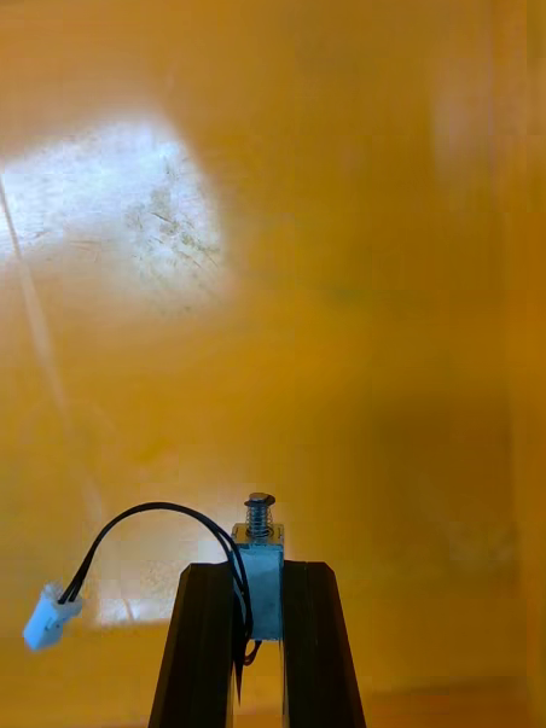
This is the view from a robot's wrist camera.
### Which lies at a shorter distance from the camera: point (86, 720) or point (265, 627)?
point (265, 627)

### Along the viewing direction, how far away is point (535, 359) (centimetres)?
15.6 centimeters

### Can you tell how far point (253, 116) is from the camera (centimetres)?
13.6 centimeters

